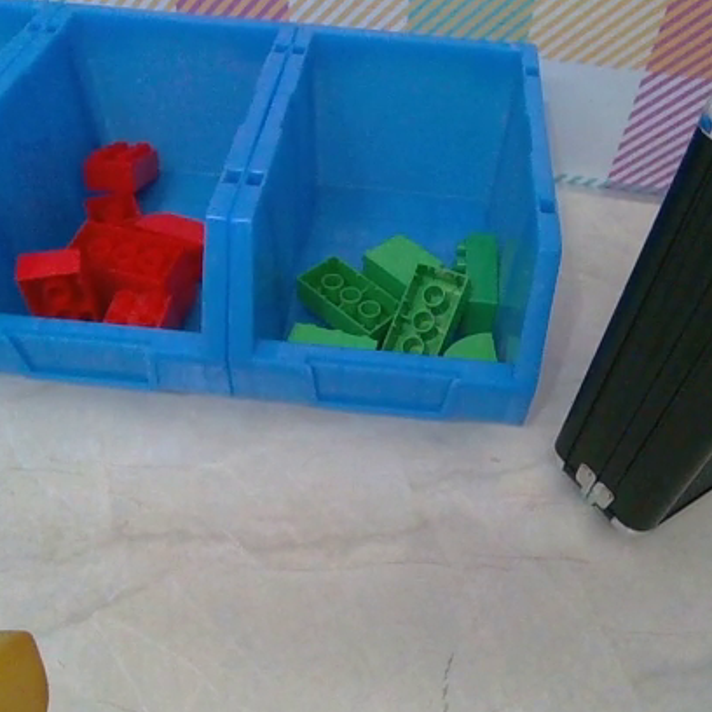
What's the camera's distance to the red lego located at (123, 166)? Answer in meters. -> 0.45
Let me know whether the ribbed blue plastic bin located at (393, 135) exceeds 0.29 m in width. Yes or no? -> No.
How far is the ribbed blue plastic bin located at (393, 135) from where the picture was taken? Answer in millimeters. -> 468
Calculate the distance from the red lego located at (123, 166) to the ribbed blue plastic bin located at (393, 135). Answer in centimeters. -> 18
